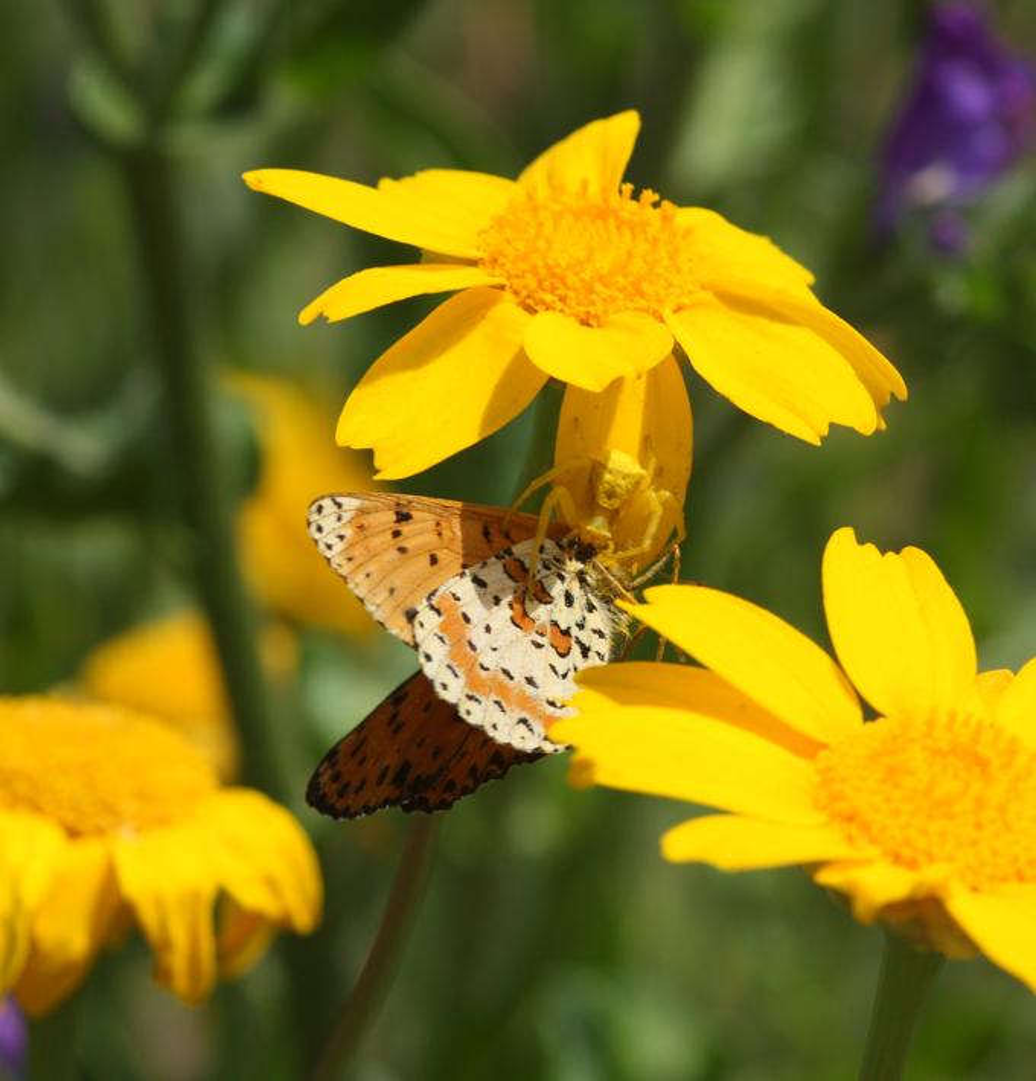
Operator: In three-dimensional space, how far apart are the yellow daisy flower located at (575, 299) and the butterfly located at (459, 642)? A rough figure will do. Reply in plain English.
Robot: Roughly 1 inch.
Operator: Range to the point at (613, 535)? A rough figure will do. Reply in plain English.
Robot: 9 inches or so.
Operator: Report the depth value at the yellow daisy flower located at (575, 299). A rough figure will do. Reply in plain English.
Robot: 9 inches.
